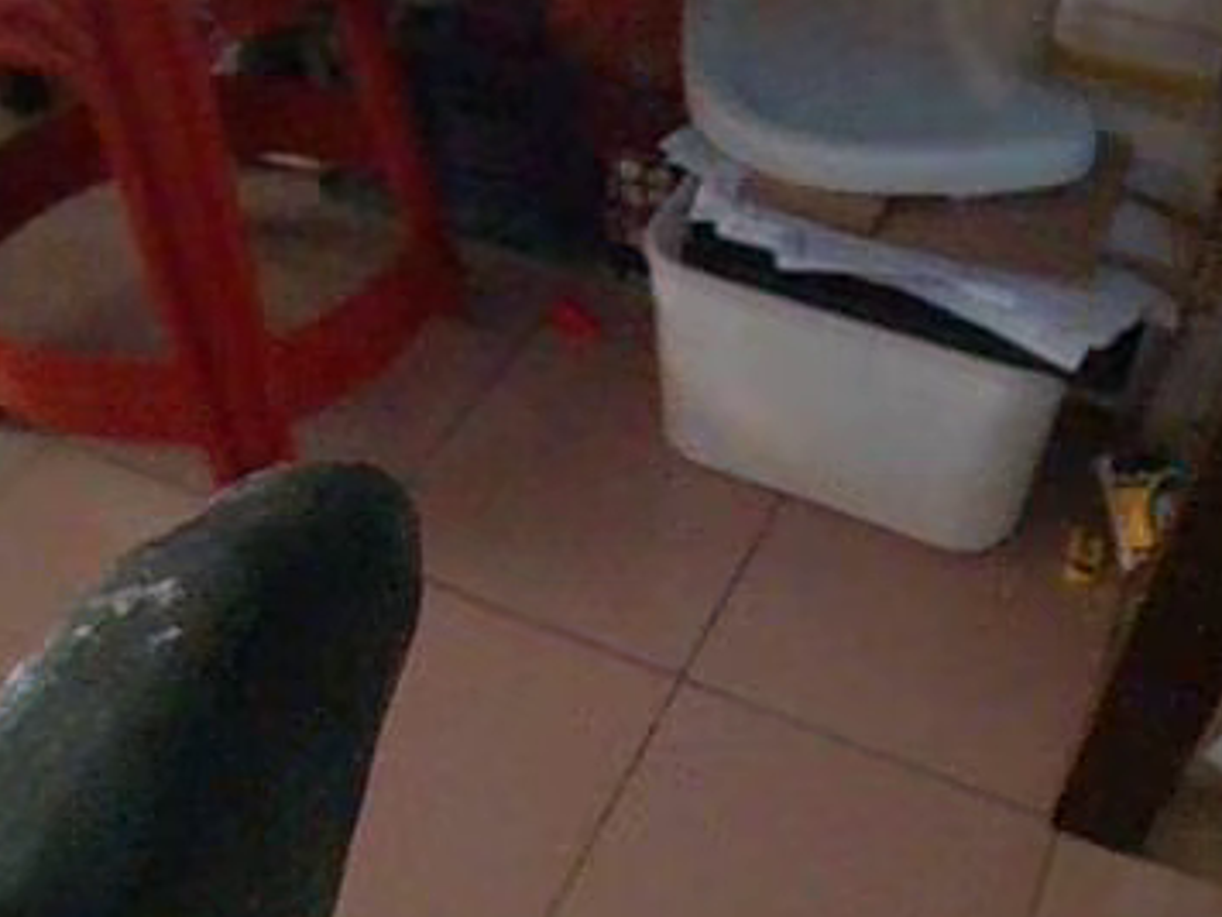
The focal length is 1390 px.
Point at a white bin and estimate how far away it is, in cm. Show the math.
Pixel: (907, 434)
Endpoints: (658, 306), (1024, 495)
Size in pixels = √((1024 - 658)² + (495 - 306)²) = 412 px
Physical size ≈ 28.4 cm
Distance from the camera = focal length · physical size / size in pixels = 1390 · 28.4 / 412 = 95.8 cm
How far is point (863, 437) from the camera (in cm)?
96.2
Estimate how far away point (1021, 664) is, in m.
0.951
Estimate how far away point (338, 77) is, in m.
1.100
